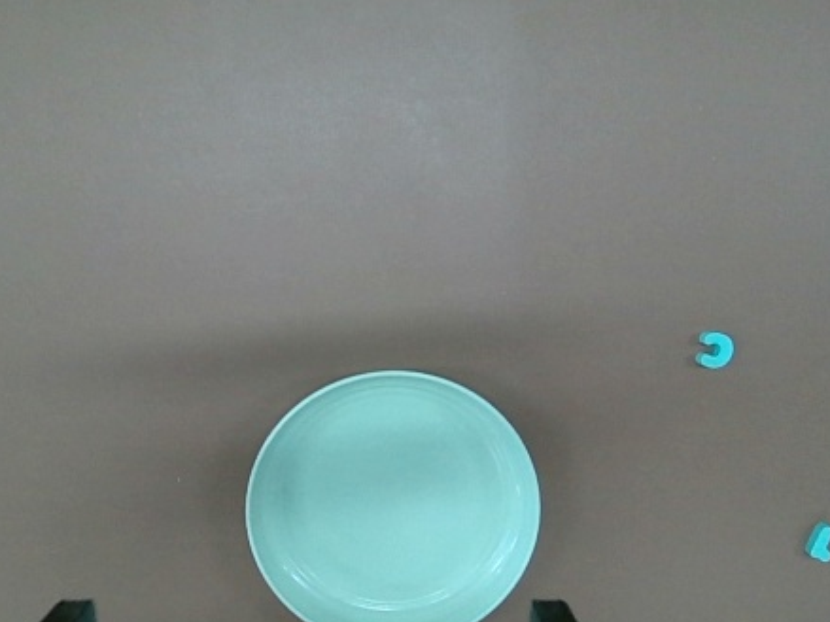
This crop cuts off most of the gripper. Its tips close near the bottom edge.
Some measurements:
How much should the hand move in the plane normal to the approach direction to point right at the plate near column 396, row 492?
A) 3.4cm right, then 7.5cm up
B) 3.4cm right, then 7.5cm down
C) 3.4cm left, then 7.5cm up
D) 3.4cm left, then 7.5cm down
B
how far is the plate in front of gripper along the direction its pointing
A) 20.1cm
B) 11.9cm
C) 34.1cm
C
